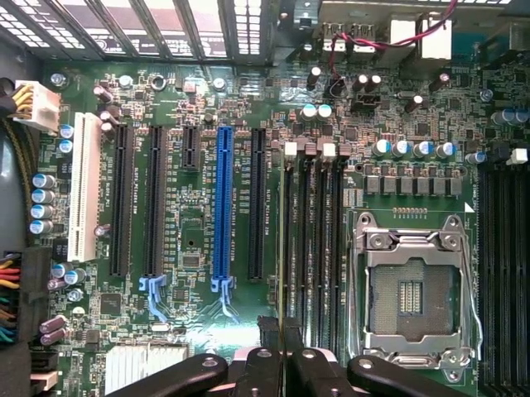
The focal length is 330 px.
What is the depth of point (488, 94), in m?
0.209
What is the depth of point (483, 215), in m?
0.204
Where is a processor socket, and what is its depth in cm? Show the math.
Pixel: (410, 289)
Edge pixels: (348, 295), (473, 299)
Apparent size = sqrt((473 - 348)^2 + (299 - 295)^2) = 125 px
Actual size: about 7.7 cm
Distance = focal length * actual size / apparent size = 330 * 7.7 / 125 = 20.3 cm
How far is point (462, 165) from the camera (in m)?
0.207
